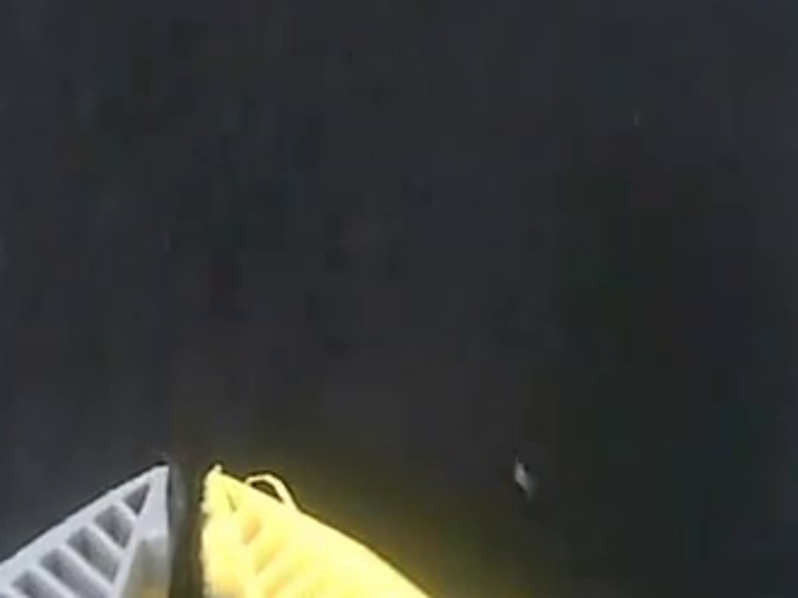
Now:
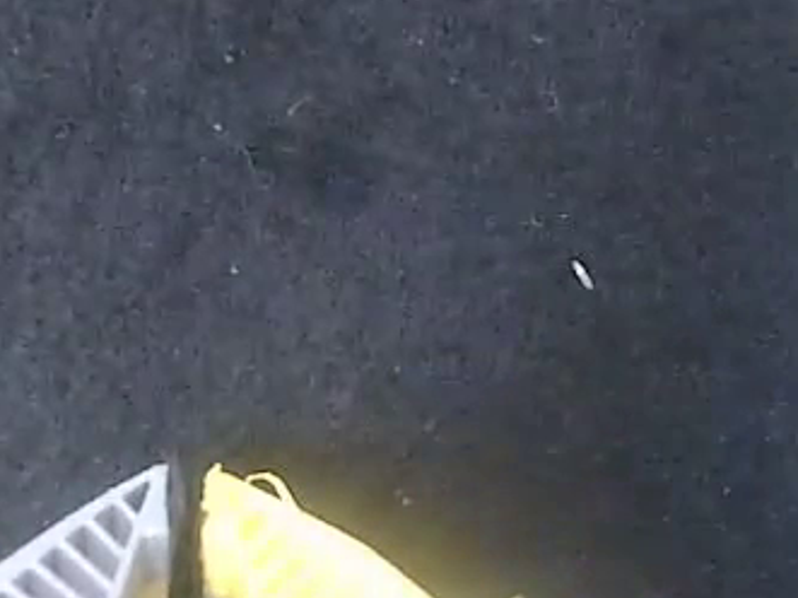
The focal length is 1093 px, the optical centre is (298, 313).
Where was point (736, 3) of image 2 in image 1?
[644, 250]
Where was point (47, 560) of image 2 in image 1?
on the gripper
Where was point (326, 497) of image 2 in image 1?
out of view
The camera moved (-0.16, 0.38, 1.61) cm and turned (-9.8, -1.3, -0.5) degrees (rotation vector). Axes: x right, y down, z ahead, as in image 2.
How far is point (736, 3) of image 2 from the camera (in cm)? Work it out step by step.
Same point in image 1: (644, 250)
Lens distortion: small
With the camera's turn undone = (644, 250) rotated by (9.8, 1.3, 0.5) degrees = (682, 61)
Parallax in y = 61 - 3 = 58 px
Pixels from centre = 61 - 313 = -252 px
Depth = (focal length * move down - pixels from centre * move ahead) / parallax = (1093 * 0.38 - (-252) * 1.61) / 58 = (415.34 - (-405.72)) / 58 = 821.06 / 58 = 14.2 cm
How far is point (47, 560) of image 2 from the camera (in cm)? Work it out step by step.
Same point in image 1: it moves with the camera, so can't triangulate
Depth by eye ~ 10.9 cm
